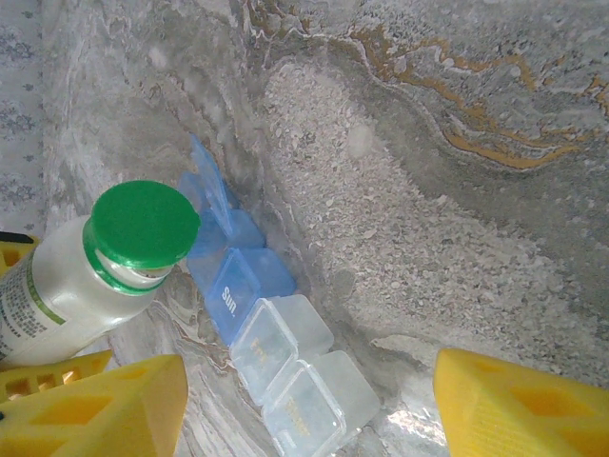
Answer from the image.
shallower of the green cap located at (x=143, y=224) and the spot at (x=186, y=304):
the green cap located at (x=143, y=224)
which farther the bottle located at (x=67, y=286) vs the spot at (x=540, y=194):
the bottle located at (x=67, y=286)
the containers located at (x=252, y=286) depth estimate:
149 millimeters
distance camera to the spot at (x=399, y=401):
128 millimeters
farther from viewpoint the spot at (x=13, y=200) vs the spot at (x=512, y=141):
the spot at (x=13, y=200)
